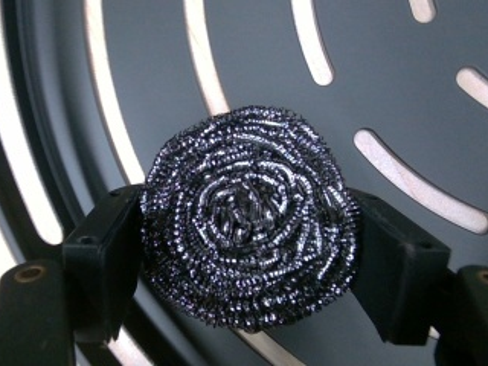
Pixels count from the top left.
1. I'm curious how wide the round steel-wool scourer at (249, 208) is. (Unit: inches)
It's about 1.9 inches across.
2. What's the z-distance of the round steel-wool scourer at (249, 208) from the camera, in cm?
Roughly 7.0 centimetres from the viewpoint.
